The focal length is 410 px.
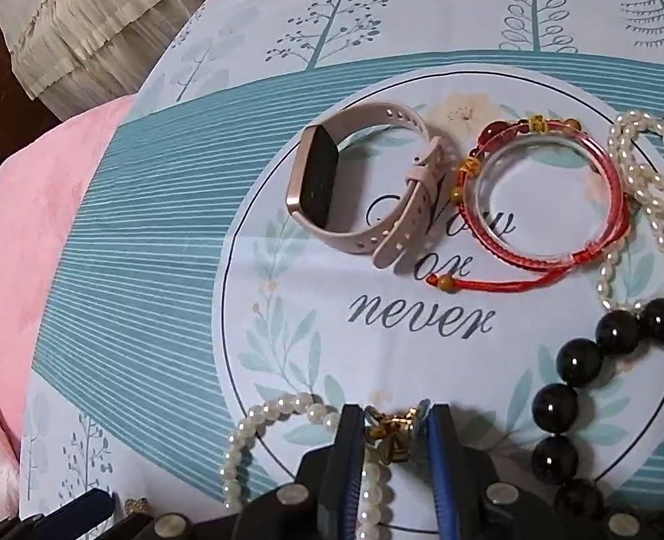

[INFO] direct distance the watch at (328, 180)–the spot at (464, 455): 12.0 centimeters
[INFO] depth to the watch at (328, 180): 16.8 centimeters
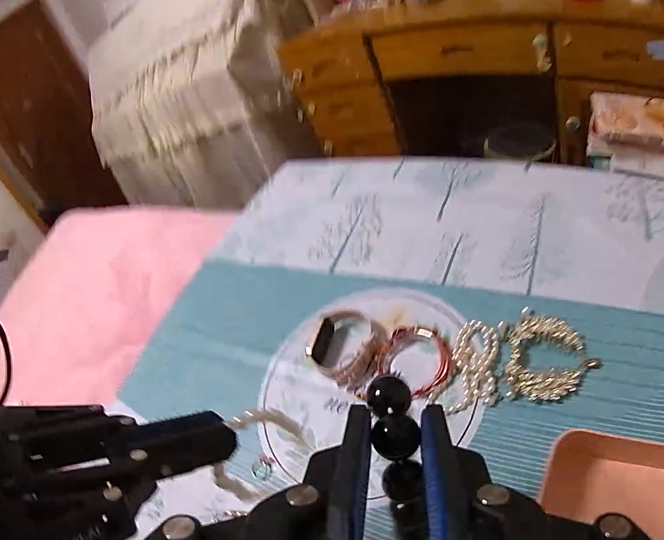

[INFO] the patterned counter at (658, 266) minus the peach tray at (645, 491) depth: 10.3 centimeters
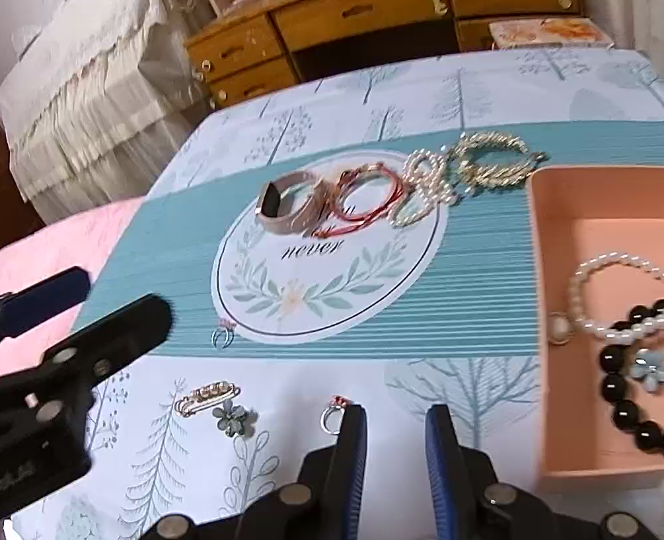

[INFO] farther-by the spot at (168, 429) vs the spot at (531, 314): 5.2 centimeters
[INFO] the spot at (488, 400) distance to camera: 18.7 centimeters
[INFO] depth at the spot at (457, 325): 22.2 centimeters
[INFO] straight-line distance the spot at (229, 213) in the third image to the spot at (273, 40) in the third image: 92.2 centimeters
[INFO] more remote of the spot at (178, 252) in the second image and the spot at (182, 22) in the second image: the spot at (182, 22) in the second image
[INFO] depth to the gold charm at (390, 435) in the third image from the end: 12.1 centimeters
